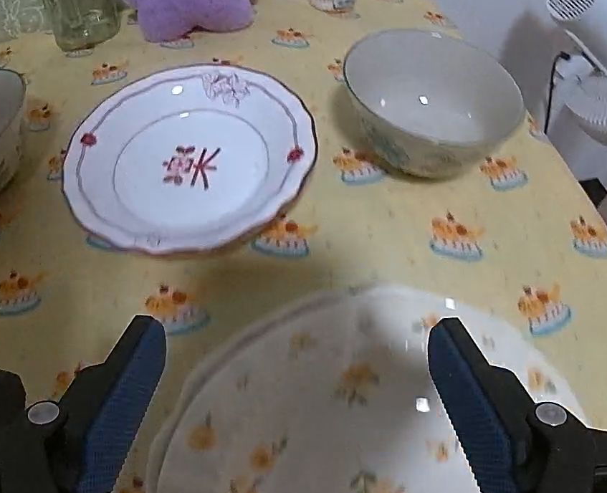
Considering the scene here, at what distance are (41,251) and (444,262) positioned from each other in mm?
276

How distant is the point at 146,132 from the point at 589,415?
37.3 centimetres

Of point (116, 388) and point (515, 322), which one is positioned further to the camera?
point (515, 322)

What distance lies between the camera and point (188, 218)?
0.283m

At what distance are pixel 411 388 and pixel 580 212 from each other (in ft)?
0.712

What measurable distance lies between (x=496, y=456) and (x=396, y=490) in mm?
141

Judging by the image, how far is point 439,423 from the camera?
0.644ft

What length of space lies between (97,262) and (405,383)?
205 millimetres

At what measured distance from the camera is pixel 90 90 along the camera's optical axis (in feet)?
1.196

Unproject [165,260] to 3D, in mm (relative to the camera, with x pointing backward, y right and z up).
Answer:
(-273, -88, -10)

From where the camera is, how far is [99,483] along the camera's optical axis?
6.8cm

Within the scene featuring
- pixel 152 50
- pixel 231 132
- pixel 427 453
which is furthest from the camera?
pixel 152 50

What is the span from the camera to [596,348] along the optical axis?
241mm

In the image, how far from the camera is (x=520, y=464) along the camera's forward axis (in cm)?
6.7

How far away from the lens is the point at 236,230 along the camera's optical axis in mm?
249

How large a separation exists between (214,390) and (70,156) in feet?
0.651

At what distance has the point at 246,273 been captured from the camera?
270 mm

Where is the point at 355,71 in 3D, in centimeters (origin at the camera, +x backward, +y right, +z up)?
(-28.3, 3.6, 11.9)

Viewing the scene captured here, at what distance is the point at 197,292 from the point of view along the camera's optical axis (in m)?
0.262

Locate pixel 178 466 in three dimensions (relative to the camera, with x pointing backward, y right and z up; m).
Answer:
(-0.171, -0.054, -0.097)

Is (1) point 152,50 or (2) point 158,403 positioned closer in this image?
(2) point 158,403

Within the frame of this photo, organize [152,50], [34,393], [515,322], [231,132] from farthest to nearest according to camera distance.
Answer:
[152,50] → [231,132] → [515,322] → [34,393]

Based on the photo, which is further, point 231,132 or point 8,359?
point 231,132
